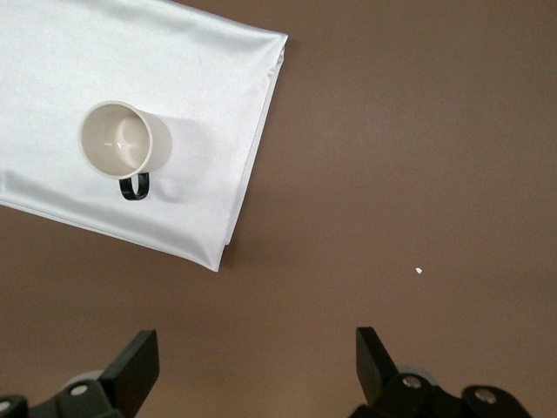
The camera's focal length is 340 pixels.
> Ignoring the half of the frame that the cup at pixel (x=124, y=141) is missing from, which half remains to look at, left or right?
Left.
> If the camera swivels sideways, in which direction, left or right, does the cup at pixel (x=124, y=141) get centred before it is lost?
Left.
